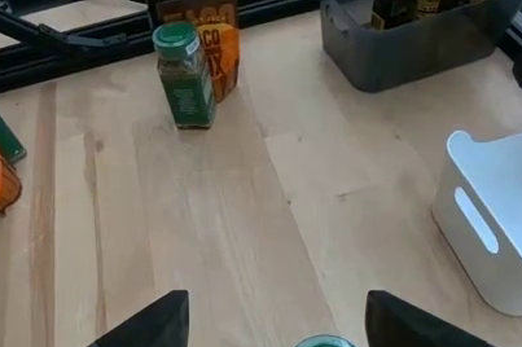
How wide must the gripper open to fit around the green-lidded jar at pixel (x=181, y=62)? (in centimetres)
around 4.8 cm
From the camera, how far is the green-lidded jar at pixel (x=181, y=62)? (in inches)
around 15.9 in
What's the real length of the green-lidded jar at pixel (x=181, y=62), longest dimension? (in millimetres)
around 108 mm
